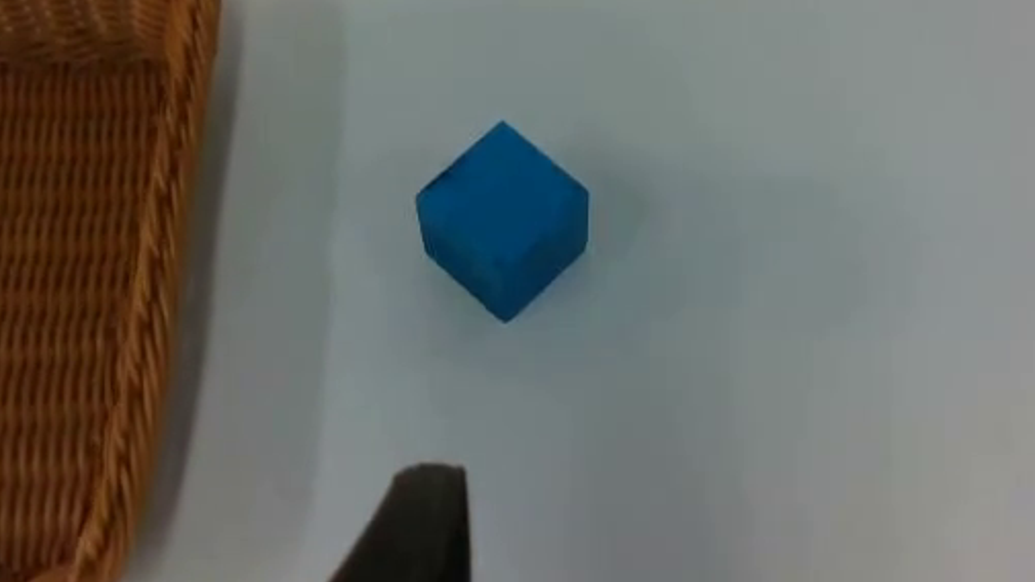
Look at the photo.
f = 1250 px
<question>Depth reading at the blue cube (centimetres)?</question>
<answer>48.1 centimeters</answer>
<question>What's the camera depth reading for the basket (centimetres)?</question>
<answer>47.6 centimeters</answer>
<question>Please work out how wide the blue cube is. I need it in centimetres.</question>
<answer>6.6 centimeters</answer>
